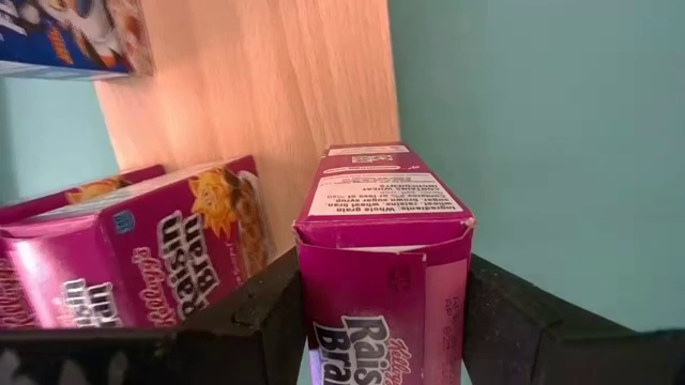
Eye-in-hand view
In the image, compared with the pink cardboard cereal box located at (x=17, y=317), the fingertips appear higher.
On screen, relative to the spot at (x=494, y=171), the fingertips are lower.
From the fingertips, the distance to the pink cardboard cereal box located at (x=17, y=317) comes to 15.4 centimeters.
